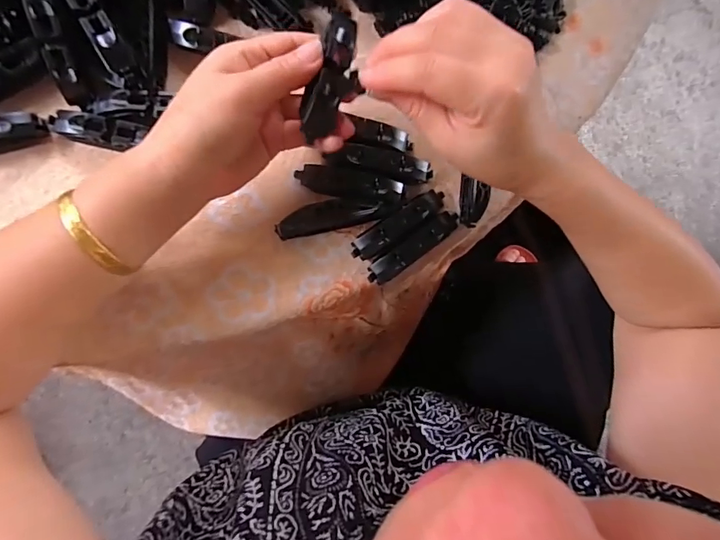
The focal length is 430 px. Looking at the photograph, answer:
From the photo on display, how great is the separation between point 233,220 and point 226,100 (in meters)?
0.107

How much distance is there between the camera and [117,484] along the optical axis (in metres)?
1.001

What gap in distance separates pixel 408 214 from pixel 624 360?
210mm

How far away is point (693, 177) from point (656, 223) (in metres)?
1.119

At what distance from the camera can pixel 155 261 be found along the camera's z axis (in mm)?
304

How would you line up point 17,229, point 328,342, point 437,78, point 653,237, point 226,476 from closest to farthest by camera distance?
point 437,78, point 17,229, point 653,237, point 226,476, point 328,342

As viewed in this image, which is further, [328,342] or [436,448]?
[328,342]

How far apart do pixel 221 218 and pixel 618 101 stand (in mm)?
1196

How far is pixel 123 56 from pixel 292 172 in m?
0.128

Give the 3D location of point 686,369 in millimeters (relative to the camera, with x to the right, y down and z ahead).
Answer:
(224, 68, 281)

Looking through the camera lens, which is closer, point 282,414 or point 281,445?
point 281,445

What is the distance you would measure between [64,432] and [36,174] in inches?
35.61

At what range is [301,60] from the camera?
234mm

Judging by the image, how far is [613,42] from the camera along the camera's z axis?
33.8cm

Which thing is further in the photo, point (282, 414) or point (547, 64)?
point (282, 414)

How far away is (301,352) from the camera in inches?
14.68

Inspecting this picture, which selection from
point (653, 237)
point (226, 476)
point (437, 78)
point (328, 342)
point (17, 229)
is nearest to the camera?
point (437, 78)

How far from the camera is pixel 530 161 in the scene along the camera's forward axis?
0.228m

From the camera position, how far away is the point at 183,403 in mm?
411

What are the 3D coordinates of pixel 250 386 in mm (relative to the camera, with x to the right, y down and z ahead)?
(-95, 101, 395)

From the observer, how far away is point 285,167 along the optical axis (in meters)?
0.317

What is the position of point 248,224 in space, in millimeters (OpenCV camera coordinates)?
(-80, -34, 314)

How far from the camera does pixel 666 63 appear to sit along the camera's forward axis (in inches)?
41.55
